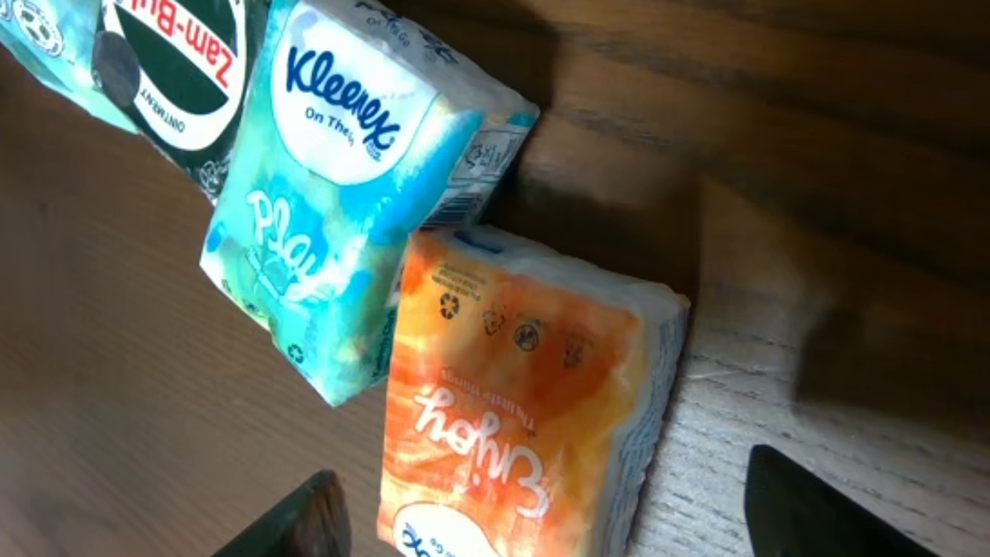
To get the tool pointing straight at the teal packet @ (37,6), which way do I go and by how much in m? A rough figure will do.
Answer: Just 0.13 metres to the left and 0.08 metres up.
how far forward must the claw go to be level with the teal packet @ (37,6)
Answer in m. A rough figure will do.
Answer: Still 0.09 metres.
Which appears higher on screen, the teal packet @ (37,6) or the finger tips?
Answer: In the camera image, the teal packet @ (37,6) appears higher than the finger tips.
